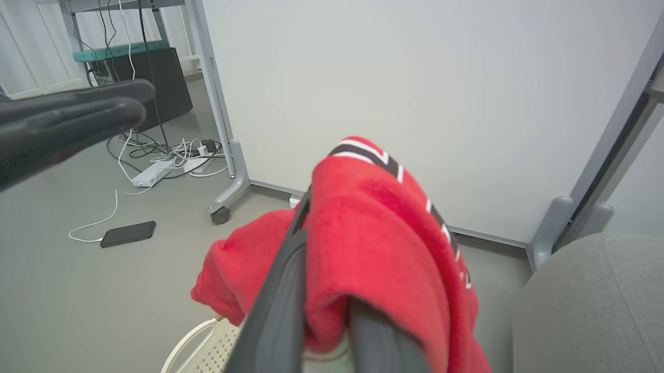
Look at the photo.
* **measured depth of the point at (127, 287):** 68.0 cm
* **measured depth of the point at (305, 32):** 60.5 cm
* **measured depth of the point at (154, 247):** 80.1 cm
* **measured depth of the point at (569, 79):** 45.4 cm
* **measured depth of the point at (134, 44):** 129.1 cm
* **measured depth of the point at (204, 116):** 192.1 cm
